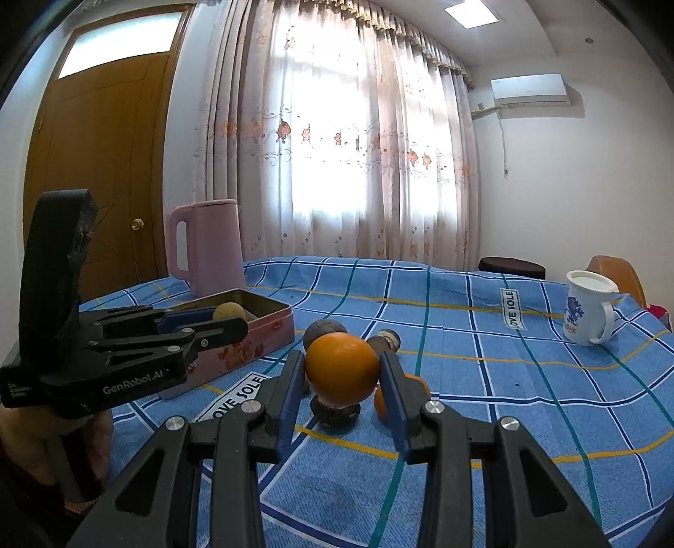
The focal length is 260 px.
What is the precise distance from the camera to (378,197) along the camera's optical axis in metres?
1.480

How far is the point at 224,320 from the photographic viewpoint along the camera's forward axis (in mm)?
160

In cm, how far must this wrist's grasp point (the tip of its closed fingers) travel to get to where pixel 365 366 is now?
2.3

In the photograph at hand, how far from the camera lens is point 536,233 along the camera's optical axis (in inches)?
72.71

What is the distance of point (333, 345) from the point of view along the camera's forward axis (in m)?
0.114

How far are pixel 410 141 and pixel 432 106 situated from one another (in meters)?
0.543

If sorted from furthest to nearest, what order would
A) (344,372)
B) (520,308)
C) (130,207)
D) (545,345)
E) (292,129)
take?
1. (292,129)
2. (130,207)
3. (520,308)
4. (545,345)
5. (344,372)

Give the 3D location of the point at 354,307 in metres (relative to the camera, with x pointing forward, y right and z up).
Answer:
(0.447, 0.026, -0.031)

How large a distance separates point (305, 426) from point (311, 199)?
1.285 m

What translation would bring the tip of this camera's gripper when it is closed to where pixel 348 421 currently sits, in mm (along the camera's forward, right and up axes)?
(62, 6, -70)

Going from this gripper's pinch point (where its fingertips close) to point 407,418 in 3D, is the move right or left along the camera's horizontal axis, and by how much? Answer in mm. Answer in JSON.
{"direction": "right", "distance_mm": 20}

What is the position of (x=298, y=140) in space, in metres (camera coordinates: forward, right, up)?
(1.163, -0.215, 0.770)

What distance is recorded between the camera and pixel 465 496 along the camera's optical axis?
1.57 inches

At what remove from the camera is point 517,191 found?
1.918 m

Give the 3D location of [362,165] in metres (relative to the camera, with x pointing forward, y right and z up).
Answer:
(1.446, 0.138, 0.756)

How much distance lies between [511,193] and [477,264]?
80.5 centimetres

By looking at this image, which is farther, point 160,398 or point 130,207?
point 130,207

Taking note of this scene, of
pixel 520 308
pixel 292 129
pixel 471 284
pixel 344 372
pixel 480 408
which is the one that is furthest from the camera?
pixel 292 129

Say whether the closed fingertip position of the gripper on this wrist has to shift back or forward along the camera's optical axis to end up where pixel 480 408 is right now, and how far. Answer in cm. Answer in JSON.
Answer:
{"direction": "forward", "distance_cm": 6.1}

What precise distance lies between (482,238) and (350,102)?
1845 millimetres

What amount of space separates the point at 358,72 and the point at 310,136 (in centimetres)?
66.0

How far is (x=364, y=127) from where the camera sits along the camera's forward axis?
1.365m

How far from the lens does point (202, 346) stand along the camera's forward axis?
14.1 centimetres

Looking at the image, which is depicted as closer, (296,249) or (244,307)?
(244,307)

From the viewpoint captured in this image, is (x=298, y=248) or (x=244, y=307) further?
(x=298, y=248)

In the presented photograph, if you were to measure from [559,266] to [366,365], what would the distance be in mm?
2547

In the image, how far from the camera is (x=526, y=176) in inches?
70.52
